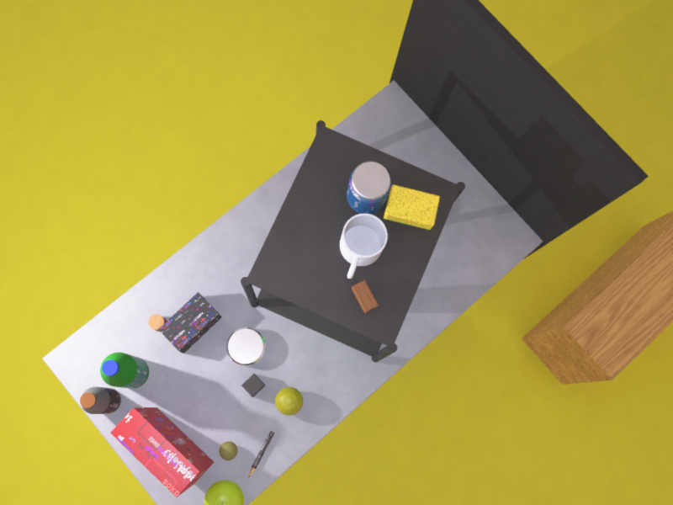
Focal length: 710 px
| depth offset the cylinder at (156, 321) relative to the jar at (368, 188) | 0.28 m |
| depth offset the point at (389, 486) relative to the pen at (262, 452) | 0.88 m |
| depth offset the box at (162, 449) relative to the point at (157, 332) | -0.27 m |
